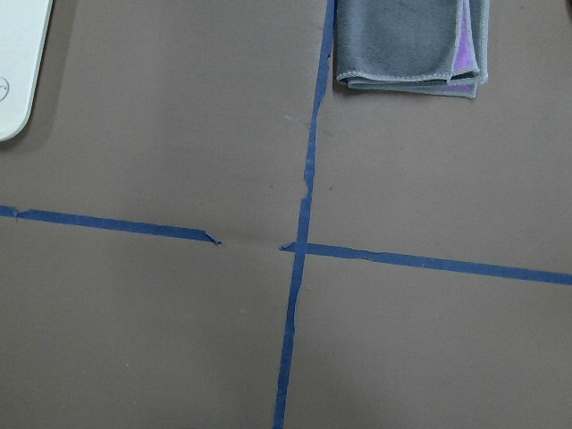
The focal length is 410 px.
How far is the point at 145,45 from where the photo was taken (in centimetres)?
38.9

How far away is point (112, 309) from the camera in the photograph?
38.3 centimetres

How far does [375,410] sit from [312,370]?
0.222 feet

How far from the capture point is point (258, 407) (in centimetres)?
37.7

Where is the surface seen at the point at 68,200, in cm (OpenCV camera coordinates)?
(-20.5, -1.2, 38.7)

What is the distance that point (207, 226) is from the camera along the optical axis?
1.256 ft

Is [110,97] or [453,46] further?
[110,97]

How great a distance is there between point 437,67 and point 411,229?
0.475ft

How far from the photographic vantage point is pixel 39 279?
15.17 inches

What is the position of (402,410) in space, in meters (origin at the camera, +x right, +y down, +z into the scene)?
(0.105, 0.179, 0.374)

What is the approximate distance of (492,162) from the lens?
1.240 ft

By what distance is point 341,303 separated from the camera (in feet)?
1.241

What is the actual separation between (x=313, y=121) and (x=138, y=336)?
25.6 cm

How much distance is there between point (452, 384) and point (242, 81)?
0.338m

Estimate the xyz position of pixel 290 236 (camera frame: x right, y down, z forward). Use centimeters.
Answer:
(0.3, 2.1, 38.1)

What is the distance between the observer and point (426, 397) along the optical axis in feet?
1.227

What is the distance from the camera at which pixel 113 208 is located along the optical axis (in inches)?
15.17

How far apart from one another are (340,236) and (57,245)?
264 mm

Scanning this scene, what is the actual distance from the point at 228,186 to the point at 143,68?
0.450 feet
